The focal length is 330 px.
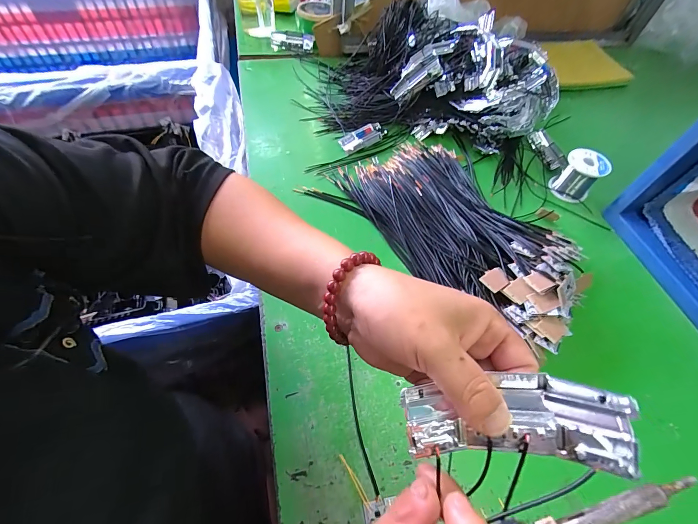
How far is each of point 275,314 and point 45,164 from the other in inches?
10.38

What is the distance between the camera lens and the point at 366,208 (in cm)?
50.9

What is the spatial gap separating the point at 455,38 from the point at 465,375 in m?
0.68

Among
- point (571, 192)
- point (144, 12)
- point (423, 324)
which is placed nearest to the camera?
point (423, 324)

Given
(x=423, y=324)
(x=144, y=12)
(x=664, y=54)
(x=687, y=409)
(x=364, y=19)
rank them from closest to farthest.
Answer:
1. (x=423, y=324)
2. (x=687, y=409)
3. (x=364, y=19)
4. (x=664, y=54)
5. (x=144, y=12)

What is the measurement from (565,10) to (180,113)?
1.00 m

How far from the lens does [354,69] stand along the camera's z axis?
28.28 inches

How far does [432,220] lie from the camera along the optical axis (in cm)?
48.7

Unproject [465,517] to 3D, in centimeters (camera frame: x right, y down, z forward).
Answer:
(4.7, 10.4, 13.5)

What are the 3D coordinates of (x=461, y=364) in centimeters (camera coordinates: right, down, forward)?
(5.5, 5.0, 16.2)

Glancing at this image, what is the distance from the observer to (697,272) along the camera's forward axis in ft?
1.52

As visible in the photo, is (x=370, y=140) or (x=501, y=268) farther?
(x=370, y=140)

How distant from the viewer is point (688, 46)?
85.2 centimetres

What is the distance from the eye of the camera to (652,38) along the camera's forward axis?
0.87 metres

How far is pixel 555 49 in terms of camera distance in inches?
31.65

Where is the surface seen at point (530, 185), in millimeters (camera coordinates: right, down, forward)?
(312, -131, 569)

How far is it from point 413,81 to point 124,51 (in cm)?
128.6

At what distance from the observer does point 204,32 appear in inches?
33.64

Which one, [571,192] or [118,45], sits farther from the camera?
[118,45]

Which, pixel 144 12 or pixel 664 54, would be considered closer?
pixel 664 54

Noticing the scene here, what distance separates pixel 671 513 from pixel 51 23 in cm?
194.0

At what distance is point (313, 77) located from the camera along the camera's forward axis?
2.353 feet

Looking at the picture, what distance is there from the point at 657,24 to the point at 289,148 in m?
1.02
